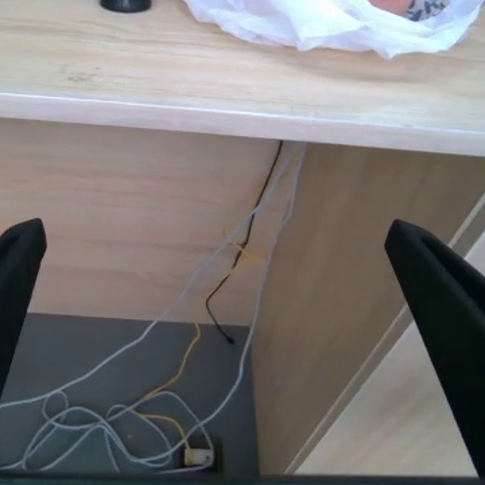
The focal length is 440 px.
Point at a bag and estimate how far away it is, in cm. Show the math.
Pixel: (305, 24)
Opposite edges: (224, 29), (466, 29)
Size in the image = 466 - 224 = 242 px
Actual size ~ 19.6 cm
Distance from the camera = focal length * actual size / size in the image = 440 * 19.6 / 242 = 35.6 cm
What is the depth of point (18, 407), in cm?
110.1
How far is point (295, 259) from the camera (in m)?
0.855
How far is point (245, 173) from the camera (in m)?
0.891
